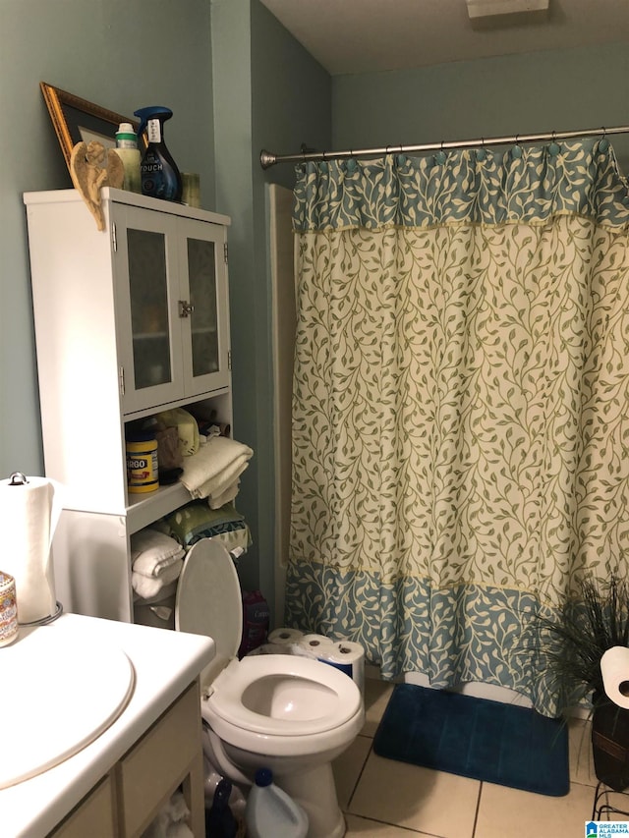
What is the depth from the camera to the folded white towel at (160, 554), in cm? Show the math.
Opposite edges: (131, 553), (184, 553)
Real span across the view: about 12.6 cm
Span in the image = 184 - 131 = 53 px
Focal length: about 690 px
Distance from the camera = focal length * real span / span in the image = 690 * 12.6 / 53 = 164.0 cm
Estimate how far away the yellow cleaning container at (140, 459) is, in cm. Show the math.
Opposite edges: (141, 433), (143, 494)
Real span across the view: about 14.5 cm
Span in the image = sqrt((143 - 141)^2 + (494 - 433)^2) = 61 px
Distance from the camera = focal length * real span / span in the image = 690 * 14.5 / 61 = 164.0 cm
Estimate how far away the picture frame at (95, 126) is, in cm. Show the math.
Opposite edges: (40, 83), (69, 165)
Real span across the view: about 20.1 cm
Span in the image = sqrt((69 - 40)^2 + (165 - 83)^2) = 87 px
Distance from the camera = focal length * real span / span in the image = 690 * 20.1 / 87 = 159.4 cm
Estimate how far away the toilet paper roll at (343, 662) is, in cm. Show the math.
Opposite edges: (317, 656), (364, 692)
Real span across the view: about 19.2 cm
Span in the image = sqrt((364 - 317)^2 + (692 - 656)^2) = 59 px
Distance from the camera = focal length * real span / span in the image = 690 * 19.2 / 59 = 224.5 cm
